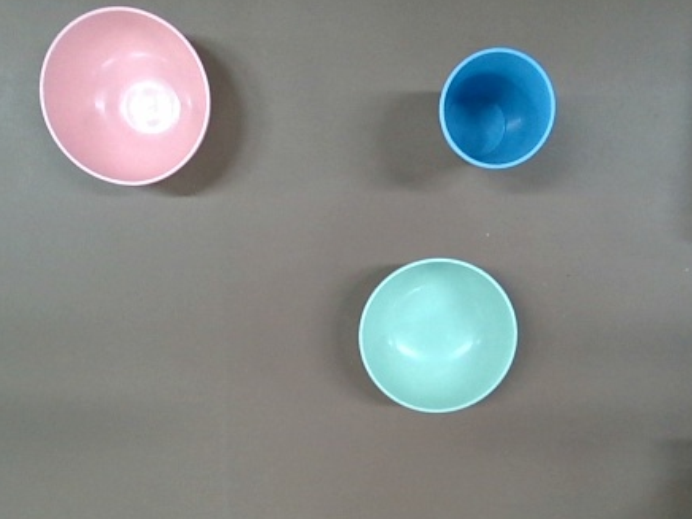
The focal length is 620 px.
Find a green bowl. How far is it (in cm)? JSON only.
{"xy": [435, 334], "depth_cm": 57.3}
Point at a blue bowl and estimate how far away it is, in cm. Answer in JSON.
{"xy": [499, 103], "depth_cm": 52.0}
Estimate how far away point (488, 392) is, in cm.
53.7
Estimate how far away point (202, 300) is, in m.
0.571
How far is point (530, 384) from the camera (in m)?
0.590
